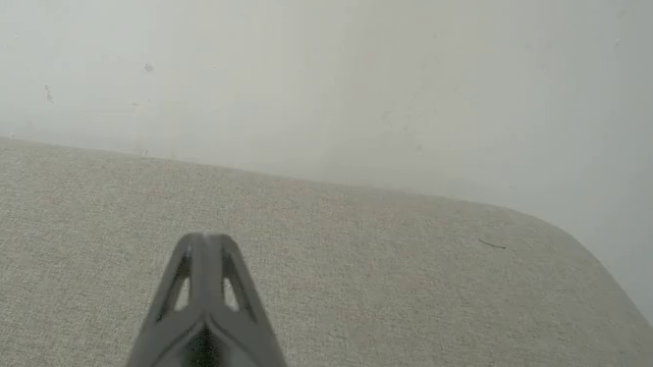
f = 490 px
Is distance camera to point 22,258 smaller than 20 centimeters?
no
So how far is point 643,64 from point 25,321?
59.1 centimeters
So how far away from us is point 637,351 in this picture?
37.6 centimeters
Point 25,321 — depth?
23.7 centimeters
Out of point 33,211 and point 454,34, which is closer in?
point 33,211
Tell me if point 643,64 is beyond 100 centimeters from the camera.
no
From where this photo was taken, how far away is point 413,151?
59.1 centimeters
